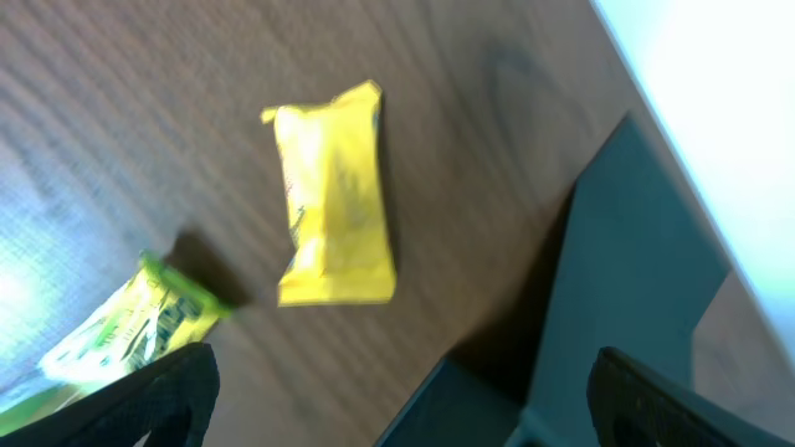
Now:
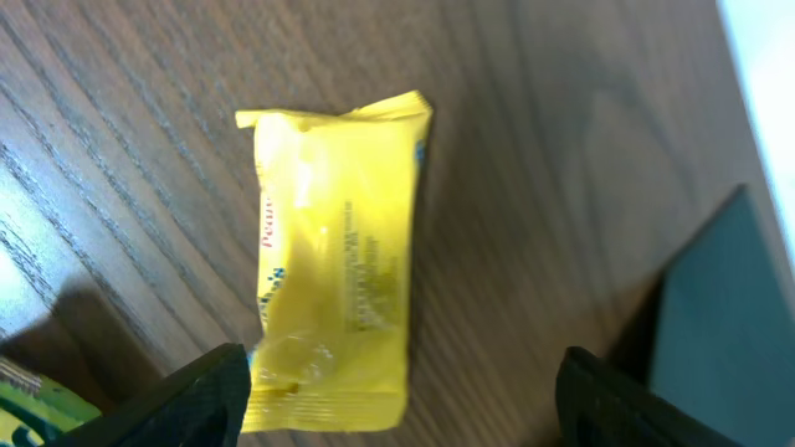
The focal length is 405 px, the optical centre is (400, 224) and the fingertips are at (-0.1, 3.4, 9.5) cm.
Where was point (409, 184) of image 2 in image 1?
[371, 140]
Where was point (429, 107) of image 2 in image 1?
[378, 91]
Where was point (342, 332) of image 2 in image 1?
[344, 233]
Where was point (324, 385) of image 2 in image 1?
[339, 268]
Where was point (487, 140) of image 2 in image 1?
[423, 107]
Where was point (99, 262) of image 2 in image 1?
[196, 216]
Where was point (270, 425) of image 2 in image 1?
[310, 299]
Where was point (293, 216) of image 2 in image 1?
[305, 170]
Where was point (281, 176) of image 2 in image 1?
[294, 147]
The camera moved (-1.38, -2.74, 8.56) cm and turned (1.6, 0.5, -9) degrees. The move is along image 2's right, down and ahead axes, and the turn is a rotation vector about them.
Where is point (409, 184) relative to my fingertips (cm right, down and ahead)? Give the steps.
Match in image 1: (371, 140)
Lens distortion: small
With the camera's turn undone = (371, 140) rotated by (-1.6, -0.5, 9) degrees = (380, 148)
Disparity in y = 148 - 184 = -36 px
Pixels from centre = 148 - 224 = -76 px
Depth = (focal length * move down - pixels from centre * move ahead) / disparity = (405 * (-2.74) - (-76) * 8.56) / (-36) = (-1109.7 - (-650.56)) / (-36) = -459.14 / (-36) = 12.8 cm
Right of the camera = (x - centre x) * depth / focal length = (409 - 400) * 12.8 / 405 = 0.3 cm
Down from the camera = (y - centre y) * depth / focal length = (184 - 224) * 12.8 / 405 = -1.3 cm
Offset = (right, down, depth) - fingertips = (0.3, -1.3, 12.8) - (-0.1, 3.4, 9.5) = (0.4, -4.7, 3.3) cm
Between the fingers? no
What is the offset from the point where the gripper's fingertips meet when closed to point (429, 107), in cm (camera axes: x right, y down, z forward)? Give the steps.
Match in image 1: (378, 91)
Lens distortion: small
With the camera's turn undone = (378, 91) rotated by (-1.6, -0.5, 9) degrees = (395, 101)
Disparity in x = 395 - 429 = -34 px
Pixels from centre = 395 - 400 = -5 px
Depth = (focal length * move right - pixels from centre * move ahead) / disparity = (405 * (-1.38) - (-5) * 8.56) / (-34) = (-558.9 - (-42.8)) / (-34) = -516.1 / (-34) = 15.2 cm
Right of the camera = (x - centre x) * depth / focal length = (429 - 400) * 15.2 / 405 = 1.1 cm
Down from the camera = (y - centre y) * depth / focal length = (107 - 224) * 15.2 / 405 = -4.4 cm
Offset = (right, down, depth) - fingertips = (1.1, -4.4, 15.2) - (-0.1, 3.4, 9.5) = (1.2, -7.8, 5.7) cm
Between the fingers? no
